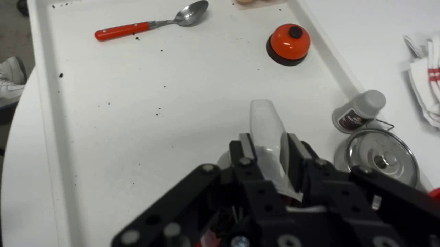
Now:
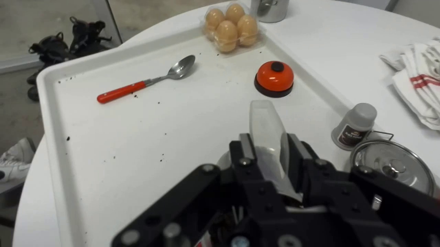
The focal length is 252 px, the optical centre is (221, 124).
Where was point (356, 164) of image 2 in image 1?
[351, 150]
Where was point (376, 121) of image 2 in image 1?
[382, 111]
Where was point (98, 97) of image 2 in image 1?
[96, 33]
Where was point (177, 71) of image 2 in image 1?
[186, 17]
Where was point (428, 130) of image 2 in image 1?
[427, 125]
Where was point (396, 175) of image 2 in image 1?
[385, 166]
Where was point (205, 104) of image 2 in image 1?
[211, 61]
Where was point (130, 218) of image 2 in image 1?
[121, 166]
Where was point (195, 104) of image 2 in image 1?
[199, 58]
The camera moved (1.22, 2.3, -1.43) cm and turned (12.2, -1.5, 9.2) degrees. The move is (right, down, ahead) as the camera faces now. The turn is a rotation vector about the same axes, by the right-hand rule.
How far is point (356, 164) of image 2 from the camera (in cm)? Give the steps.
Same point in image 1: (351, 150)
Lens distortion: small
Without the rotation = (351, 150) rotated by (-12.2, 1.5, -9.2) degrees = (372, 184)
Parallax in y = 184 − 164 = 20 px
Pixels from centre = 184 − 124 = 60 px
Depth = (focal length × move down − pixels from centre × move ahead) ÷ parallax = (252 × 2.3 − 60 × (-1.43)) ÷ 20 = (579.6 − (-85.8)) ÷ 20 = 665.4 ÷ 20 = 33.3 cm
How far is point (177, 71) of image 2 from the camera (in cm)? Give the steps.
Same point in image 1: (186, 17)
Lens distortion: small
Without the rotation = (186, 17) rotated by (-12.2, 1.5, -9.2) degrees = (183, 82)
Parallax in y = 82 − 71 = 11 px
Pixels from centre = 82 − 124 = -42 px
Depth = (focal length × move down − pixels from centre × move ahead) ÷ parallax = (252 × 2.3 − (-42) × (-1.43)) ÷ 11 = (579.6 − 60.06) ÷ 11 = 519.54 ÷ 11 = 47.2 cm
